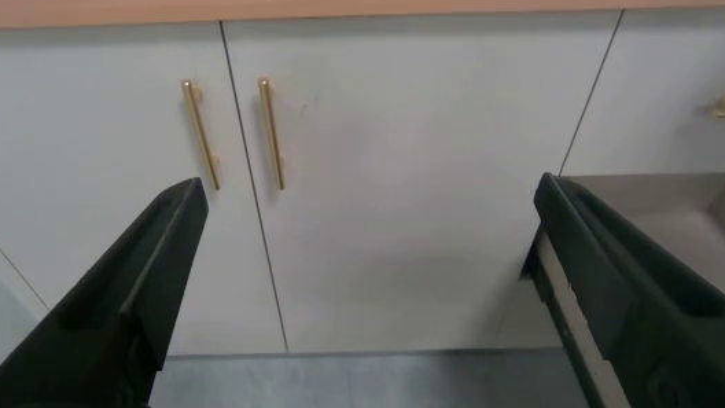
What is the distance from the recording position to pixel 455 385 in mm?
952

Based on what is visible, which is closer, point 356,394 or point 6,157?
point 6,157

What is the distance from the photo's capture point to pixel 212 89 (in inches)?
18.89

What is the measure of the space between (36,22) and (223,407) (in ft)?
2.544

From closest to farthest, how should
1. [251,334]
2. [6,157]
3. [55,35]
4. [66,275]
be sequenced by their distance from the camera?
1. [55,35]
2. [6,157]
3. [66,275]
4. [251,334]

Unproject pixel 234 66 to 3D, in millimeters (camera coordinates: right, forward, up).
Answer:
(-136, 464, 145)

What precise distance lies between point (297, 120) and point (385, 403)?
66.5cm

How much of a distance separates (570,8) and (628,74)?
128 millimetres

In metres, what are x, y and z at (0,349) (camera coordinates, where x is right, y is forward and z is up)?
(-0.575, 0.665, -0.232)

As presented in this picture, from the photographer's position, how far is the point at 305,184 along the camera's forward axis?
58.4 cm

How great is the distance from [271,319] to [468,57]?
0.559 m

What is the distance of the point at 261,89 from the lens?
455 millimetres

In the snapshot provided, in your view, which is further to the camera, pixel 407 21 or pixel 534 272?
pixel 534 272

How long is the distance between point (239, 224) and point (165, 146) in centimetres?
15.4

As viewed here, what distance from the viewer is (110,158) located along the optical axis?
1.740ft

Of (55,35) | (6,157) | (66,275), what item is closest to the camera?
(55,35)

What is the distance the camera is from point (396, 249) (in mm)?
683

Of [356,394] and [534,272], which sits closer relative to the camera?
[534,272]

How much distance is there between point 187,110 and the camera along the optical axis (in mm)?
495

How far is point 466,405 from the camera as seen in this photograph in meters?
0.918

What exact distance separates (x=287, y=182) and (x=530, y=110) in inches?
12.20

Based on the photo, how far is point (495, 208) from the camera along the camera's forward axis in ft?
2.089

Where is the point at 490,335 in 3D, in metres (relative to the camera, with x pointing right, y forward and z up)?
(0.249, 0.868, -0.256)
